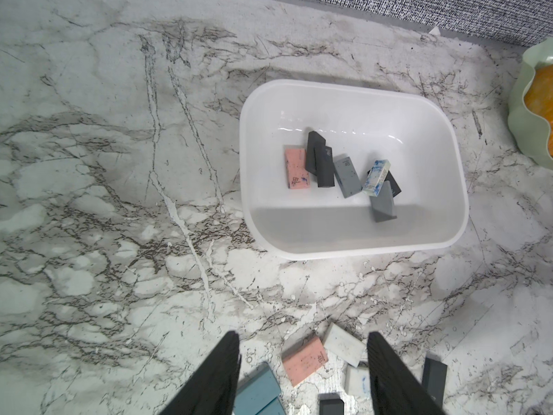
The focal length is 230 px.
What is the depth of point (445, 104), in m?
0.352
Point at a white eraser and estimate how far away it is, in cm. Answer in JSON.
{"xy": [341, 342], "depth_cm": 24.6}
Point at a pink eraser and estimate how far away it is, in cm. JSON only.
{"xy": [308, 359], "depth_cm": 23.5}
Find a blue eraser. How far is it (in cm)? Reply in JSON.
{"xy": [260, 389], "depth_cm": 22.0}
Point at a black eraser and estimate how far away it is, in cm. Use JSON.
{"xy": [433, 382], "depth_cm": 26.5}
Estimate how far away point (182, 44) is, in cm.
26.5
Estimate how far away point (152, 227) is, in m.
0.227
